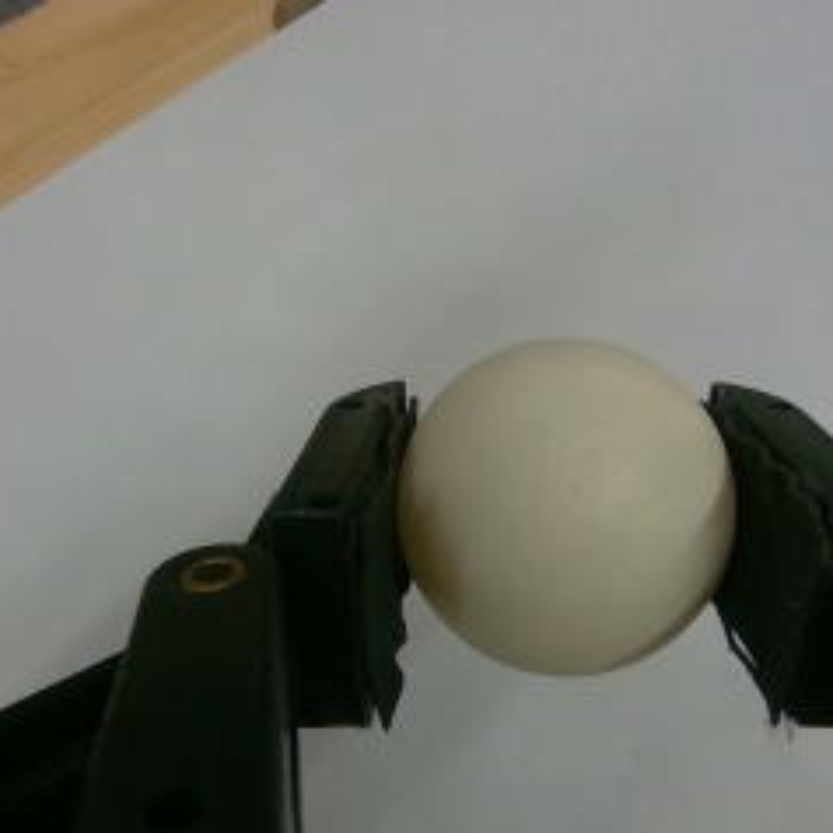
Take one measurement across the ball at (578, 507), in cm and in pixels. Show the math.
Actual span ≈ 3.7 cm
Edge pixels: (400, 507), (733, 507)
Span in pixels = 733 - 400 = 333 px
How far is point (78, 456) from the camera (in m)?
0.202
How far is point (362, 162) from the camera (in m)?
0.243
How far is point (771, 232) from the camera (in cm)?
23.6
